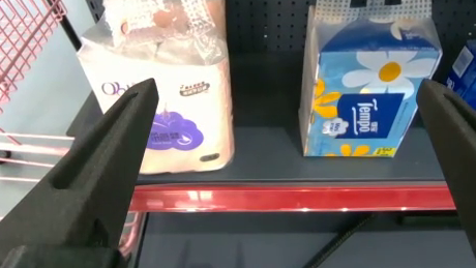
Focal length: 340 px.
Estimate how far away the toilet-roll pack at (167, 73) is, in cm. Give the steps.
Real span ≈ 15.5 cm
Edge pixels: (88, 80), (228, 69)
Apparent span = √((228 - 88)² + (80 - 69)²) = 140 px
Depth = focal length × real span / apparent span = 340 × 15.5 / 140 = 37.6 cm
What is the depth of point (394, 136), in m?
0.465
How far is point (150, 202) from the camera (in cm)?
47.2
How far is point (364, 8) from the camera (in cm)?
37.8
